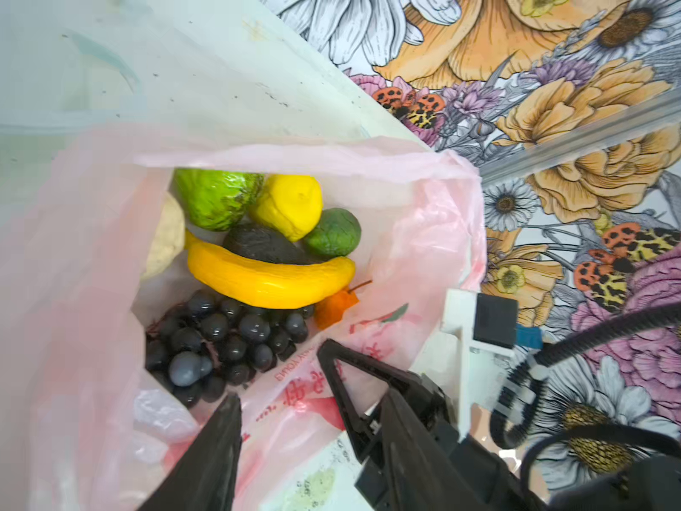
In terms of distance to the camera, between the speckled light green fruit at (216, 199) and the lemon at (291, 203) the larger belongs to the lemon.
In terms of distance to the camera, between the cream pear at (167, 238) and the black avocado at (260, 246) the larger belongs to the black avocado.
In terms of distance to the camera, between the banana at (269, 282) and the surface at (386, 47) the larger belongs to the surface at (386, 47).
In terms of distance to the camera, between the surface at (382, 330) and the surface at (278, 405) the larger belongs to the surface at (382, 330).
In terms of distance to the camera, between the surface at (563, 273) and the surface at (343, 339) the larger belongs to the surface at (563, 273).
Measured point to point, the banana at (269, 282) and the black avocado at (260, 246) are 3.5 centimetres apart.
